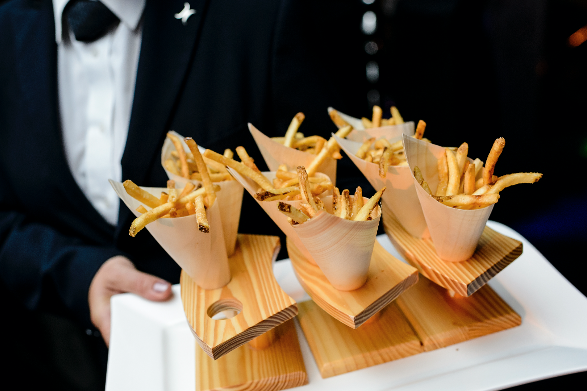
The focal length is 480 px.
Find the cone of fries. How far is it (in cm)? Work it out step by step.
Location: (456, 193)
Edges: (446, 148), (471, 255)
Size in the image = √((471 − 446)² + (255 − 148)²) = 110 px
Actual size ≈ 9.9 cm
Depth = focal length × actual size ÷ size in the image = 480 × 9.9 ÷ 110 = 43.2 cm
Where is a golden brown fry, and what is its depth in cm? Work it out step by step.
Location: (241, 169)
Edges: (205, 150), (273, 187)
Size in the image = √((273 − 205)² + (187 − 150)²) = 77 px
Actual size ≈ 7.0 cm
Depth = focal length × actual size ÷ size in the image = 480 × 7.0 ÷ 77 = 43.6 cm
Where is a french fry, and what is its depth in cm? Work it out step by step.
Location: (202, 172)
Edges: (187, 136), (213, 203)
Size in the image = √((213 − 187)² + (203 − 136)²) = 72 px
Actual size ≈ 6.5 cm
Depth = focal length × actual size ÷ size in the image = 480 × 6.5 ÷ 72 = 43.3 cm
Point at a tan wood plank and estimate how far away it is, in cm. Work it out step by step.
Location: (453, 271)
Edges: (393, 245), (506, 266)
Size in the image = √((506 − 393)² + (266 − 245)²) = 115 px
Actual size ≈ 10.9 cm
Depth = focal length × actual size ÷ size in the image = 480 × 10.9 ÷ 115 = 45.5 cm
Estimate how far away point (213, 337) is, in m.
0.414
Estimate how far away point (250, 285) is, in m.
0.476
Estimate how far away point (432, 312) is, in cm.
49.5
